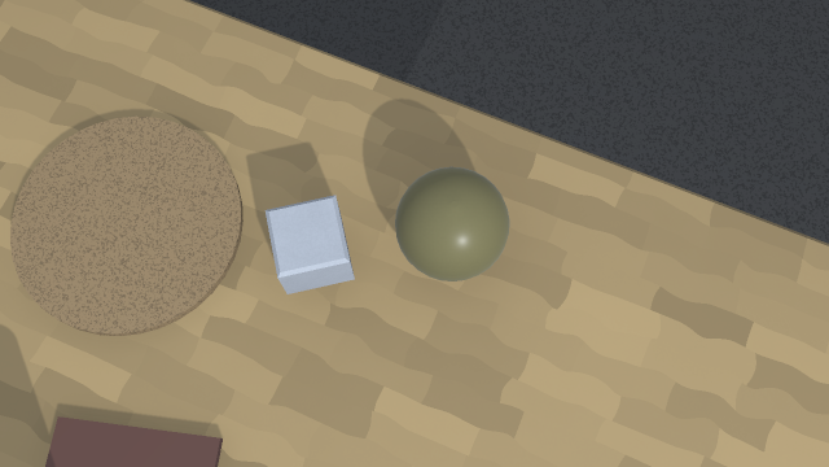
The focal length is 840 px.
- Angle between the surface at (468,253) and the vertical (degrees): 39
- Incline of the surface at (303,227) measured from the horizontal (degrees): 0
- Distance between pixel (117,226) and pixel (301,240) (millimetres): 75
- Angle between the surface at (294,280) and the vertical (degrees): 1
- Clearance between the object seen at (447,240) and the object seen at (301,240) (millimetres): 17
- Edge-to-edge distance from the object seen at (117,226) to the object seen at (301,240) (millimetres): 13
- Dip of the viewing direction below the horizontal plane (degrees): 71
